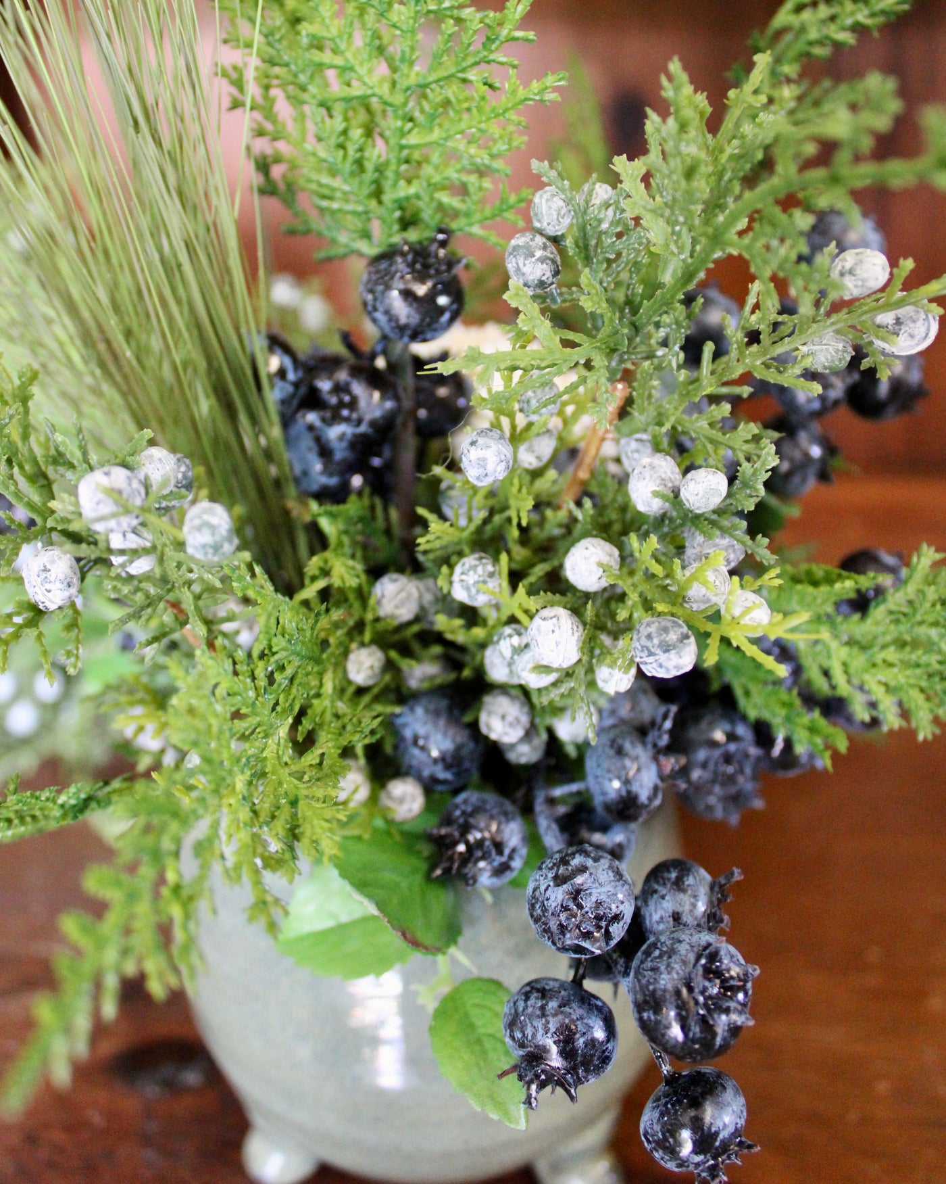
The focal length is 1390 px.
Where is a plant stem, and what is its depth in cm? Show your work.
Position in the image: (403, 445)
Endpoints: (399, 341), (408, 564)
Span in pixels = sqrt((408 - 399)**2 + (564 - 341)**2) = 223 px
Physical span ~ 3.2 cm
Distance = focal length * physical span / span in pixels = 1390 * 3.2 / 223 = 19.9 cm
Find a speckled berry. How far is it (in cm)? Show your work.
Position in the image: (558, 1036)
Endpoints: (539, 978), (575, 1100)
Span in pixels = sqrt((575 - 539)**2 + (1100 - 978)**2) = 127 px
Physical span ~ 1.5 cm
Distance = focal length * physical span / span in pixels = 1390 * 1.5 / 127 = 16.4 cm
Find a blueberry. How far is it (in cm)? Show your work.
Position in the image: (690, 993)
Endpoints: (671, 930), (709, 1060)
Span in pixels = sqrt((709 - 671)**2 + (1060 - 930)**2) = 135 px
Physical span ~ 1.5 cm
Distance = focal length * physical span / span in pixels = 1390 * 1.5 / 135 = 15.4 cm
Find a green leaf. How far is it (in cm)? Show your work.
Position in the image: (478, 1049)
Endpoints: (459, 984), (501, 1122)
Span in pixels = sqrt((501 - 459)**2 + (1122 - 984)**2) = 144 px
Physical span ~ 1.8 cm
Distance = focal length * physical span / span in pixels = 1390 * 1.8 / 144 = 17.4 cm
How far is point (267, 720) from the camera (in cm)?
16.2
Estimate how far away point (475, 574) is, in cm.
17.3
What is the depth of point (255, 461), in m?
0.197
